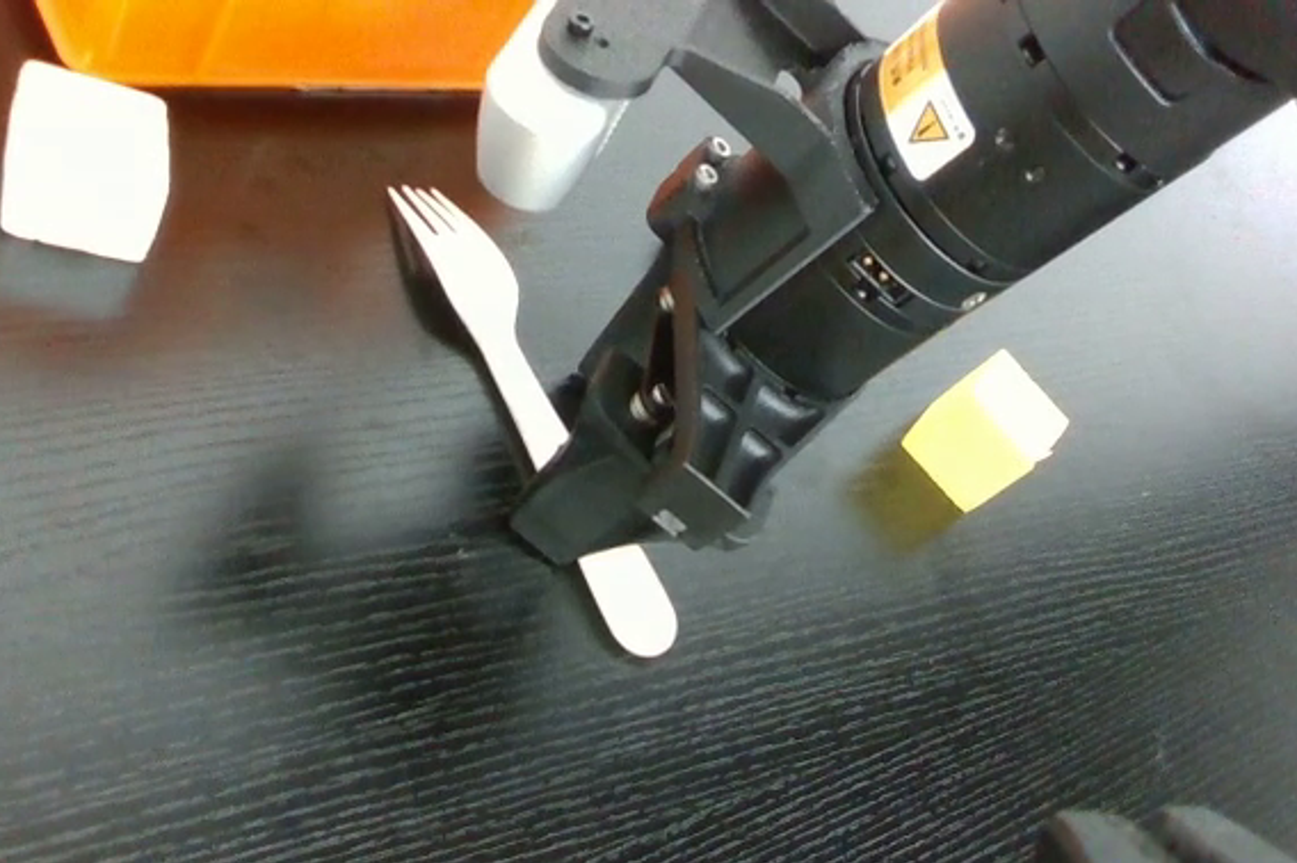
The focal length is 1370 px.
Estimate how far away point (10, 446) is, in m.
0.33
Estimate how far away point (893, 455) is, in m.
0.50
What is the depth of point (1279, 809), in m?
0.51
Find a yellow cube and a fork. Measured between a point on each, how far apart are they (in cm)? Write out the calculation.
Yellow cube: at (992, 428), depth ≈ 47.9 cm
Fork: at (476, 275), depth ≈ 43.2 cm
Offset in the image plane ≈ 18.0 cm
Depth offset = 47.9 - 43.2 = 4.7 cm
Straight-line distance = sqrt(offset in the image plane^2 + depth offset^2) = sqrt(18.0^2 + 4.7^2) = 18.6 cm
